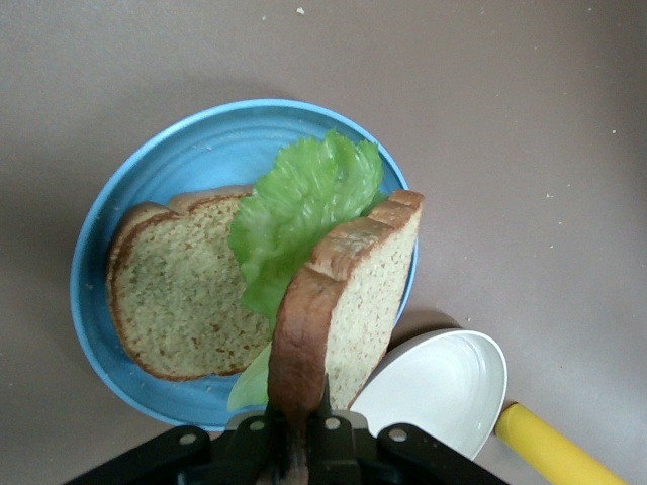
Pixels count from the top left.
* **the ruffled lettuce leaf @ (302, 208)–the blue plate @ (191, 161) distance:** 2.9 in.
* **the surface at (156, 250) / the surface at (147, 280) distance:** 0.6 in.
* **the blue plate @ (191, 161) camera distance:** 7.7 in.
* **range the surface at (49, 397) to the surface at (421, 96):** 11.2 in.
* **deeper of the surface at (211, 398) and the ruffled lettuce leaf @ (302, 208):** The surface at (211, 398).
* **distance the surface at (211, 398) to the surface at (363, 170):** 6.7 in.
